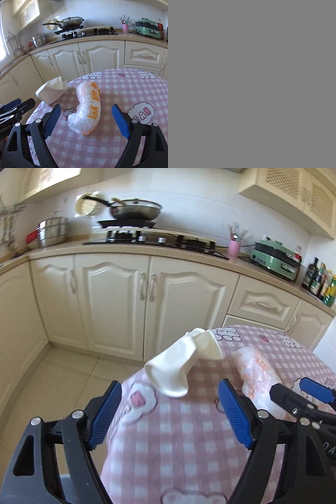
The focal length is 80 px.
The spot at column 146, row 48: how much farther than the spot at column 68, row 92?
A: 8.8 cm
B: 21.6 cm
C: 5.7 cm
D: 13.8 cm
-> B
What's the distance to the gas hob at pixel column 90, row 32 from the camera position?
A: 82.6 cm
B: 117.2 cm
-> A
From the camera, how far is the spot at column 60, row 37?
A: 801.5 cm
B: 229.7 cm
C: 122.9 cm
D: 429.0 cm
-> C
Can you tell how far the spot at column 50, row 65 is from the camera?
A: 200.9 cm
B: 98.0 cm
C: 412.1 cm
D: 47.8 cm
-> B
